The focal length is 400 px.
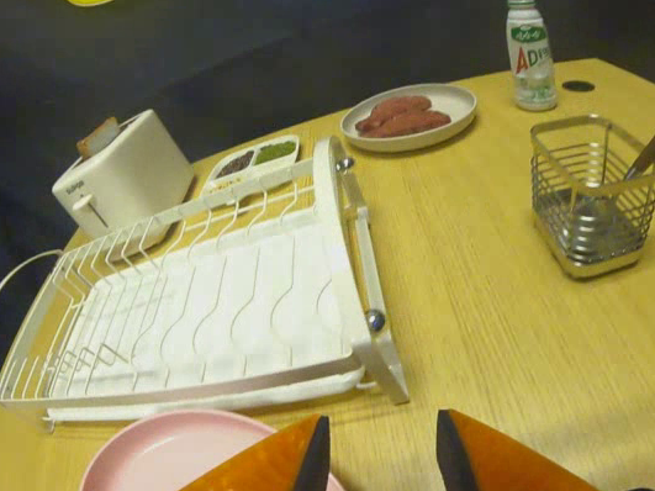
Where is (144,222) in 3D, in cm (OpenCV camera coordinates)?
(-22.9, -3.4, 46.9)

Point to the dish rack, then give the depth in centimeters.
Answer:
(210, 307), 38.6 centimeters

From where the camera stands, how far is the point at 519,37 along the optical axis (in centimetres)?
41.9

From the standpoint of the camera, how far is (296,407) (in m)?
0.261

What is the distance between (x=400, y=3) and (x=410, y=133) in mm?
352

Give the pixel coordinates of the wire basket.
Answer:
(590, 196)

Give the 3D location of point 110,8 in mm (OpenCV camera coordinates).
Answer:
(-449, -531, 568)

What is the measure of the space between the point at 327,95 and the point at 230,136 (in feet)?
0.705

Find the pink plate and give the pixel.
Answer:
(160, 455)

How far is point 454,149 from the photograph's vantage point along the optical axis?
48.4 centimetres

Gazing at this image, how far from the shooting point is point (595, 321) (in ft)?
0.736

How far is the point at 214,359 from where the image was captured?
327mm

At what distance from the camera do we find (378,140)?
0.505 m

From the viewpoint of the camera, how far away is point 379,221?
41.1 cm

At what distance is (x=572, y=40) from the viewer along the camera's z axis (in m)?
0.629

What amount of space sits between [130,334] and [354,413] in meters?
0.286

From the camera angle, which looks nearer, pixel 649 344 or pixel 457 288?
pixel 649 344

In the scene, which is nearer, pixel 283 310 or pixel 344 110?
pixel 283 310

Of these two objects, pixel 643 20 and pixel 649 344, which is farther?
pixel 643 20

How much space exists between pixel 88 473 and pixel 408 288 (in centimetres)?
32.5
